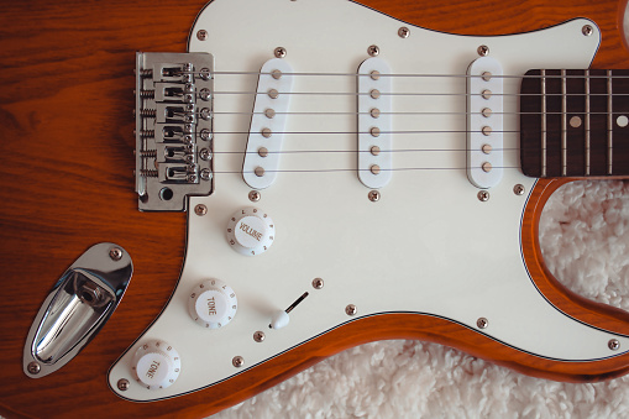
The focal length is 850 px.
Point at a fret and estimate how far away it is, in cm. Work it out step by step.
Location: (564, 124)
Edges: (564, 69), (564, 174)
Apparent span = 174 − 69 = 105 px
Physical span ≈ 5.7 cm
Depth = focal length × physical span / apparent span = 850 × 5.7 / 105 = 46.1 cm
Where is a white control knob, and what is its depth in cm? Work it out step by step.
Location: (251, 231)
Edges: (230, 218), (270, 245)
Apparent span = √((270 − 230)² + (245 − 218)²) = 48 px
Physical span ≈ 2.5 cm
Depth = focal length × physical span / apparent span = 850 × 2.5 / 48 = 44.3 cm
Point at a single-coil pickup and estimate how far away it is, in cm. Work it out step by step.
Location: (485, 122)
Edges: (485, 57), (485, 188)
Apparent span = 188 − 57 = 131 px
Physical span ≈ 7.0 cm
Depth = focal length × physical span / apparent span = 850 × 7.0 / 131 = 45.4 cm
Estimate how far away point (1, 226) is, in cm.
43.4
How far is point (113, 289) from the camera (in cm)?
43.8
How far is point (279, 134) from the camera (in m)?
0.444
